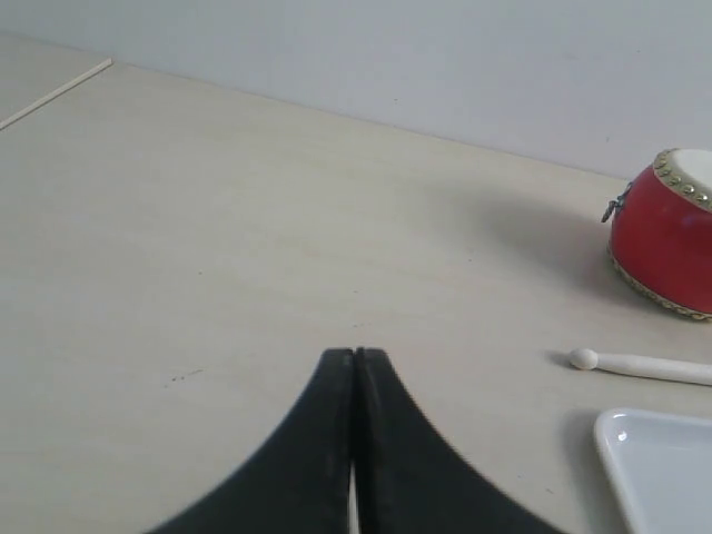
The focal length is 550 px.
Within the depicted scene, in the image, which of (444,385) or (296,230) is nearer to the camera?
(444,385)

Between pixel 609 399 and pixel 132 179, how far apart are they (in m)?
0.416

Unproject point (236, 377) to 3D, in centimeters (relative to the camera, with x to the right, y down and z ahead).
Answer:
(-7.1, 8.2, 33.1)

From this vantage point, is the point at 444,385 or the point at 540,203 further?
the point at 540,203

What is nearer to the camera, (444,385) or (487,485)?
(487,485)

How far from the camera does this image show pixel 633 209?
1.598 ft

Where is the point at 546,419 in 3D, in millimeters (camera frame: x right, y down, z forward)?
(122, 113, 351)

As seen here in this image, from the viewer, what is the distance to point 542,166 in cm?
67.6

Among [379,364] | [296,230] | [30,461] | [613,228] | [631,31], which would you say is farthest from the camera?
[631,31]

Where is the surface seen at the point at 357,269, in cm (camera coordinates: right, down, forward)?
(0.3, 2.2, 43.9)

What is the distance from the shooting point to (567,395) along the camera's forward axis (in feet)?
1.219

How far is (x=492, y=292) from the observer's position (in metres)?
0.450

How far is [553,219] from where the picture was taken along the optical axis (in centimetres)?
57.0

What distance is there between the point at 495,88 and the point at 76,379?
0.522 m

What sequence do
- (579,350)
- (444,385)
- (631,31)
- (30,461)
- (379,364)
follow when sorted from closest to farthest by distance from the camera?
1. (379,364)
2. (30,461)
3. (444,385)
4. (579,350)
5. (631,31)

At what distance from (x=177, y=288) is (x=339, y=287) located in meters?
0.117

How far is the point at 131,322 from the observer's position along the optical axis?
35.1cm

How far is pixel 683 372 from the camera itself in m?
0.404

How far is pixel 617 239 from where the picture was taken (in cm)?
50.8

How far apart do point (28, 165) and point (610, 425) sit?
48.9cm

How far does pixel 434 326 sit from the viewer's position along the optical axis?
40.2 centimetres

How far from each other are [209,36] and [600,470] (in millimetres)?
583

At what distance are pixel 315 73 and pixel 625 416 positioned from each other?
0.485 m
